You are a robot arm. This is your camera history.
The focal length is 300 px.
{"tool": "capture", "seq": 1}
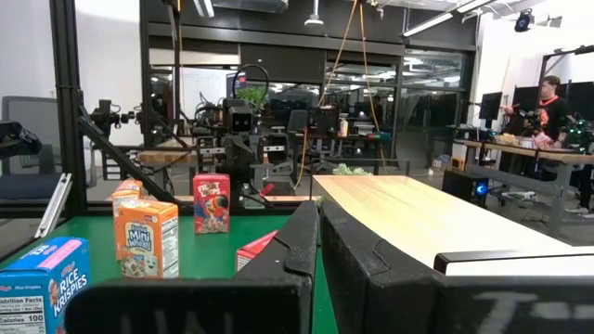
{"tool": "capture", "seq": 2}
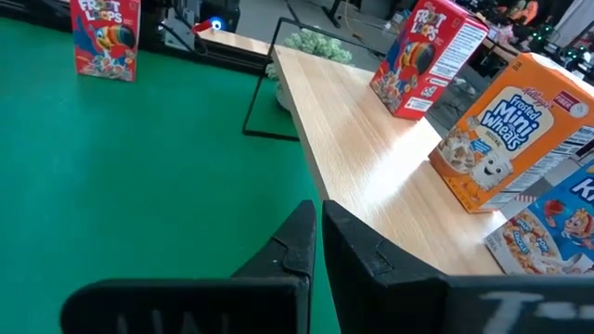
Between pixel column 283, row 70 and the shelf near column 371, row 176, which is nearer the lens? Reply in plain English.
The shelf near column 371, row 176.
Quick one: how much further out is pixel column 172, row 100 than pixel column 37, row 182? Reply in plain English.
Pixel column 172, row 100 is farther by 166 mm.
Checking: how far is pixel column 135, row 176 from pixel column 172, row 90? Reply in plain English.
They're about 190 mm apart.
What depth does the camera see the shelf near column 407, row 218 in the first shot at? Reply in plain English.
Roughly 346 mm from the viewpoint.
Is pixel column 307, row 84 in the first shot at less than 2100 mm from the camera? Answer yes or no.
No.
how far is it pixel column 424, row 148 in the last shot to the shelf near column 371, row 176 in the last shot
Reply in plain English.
Straight line: 110 mm.
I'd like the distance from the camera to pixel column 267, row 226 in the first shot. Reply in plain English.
The depth is 690 mm.
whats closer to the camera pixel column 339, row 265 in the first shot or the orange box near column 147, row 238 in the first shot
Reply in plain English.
The nearer one is pixel column 339, row 265 in the first shot.
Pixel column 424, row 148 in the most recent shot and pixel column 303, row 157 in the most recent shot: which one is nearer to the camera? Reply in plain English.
Pixel column 424, row 148 in the most recent shot sits closer.
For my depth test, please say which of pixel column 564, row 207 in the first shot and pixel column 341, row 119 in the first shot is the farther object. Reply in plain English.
Pixel column 341, row 119 in the first shot is the farther one.
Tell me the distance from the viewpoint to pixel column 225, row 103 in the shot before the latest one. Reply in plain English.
666 mm, roughly.
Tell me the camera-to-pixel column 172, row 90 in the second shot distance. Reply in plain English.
Somewhere near 477 mm.
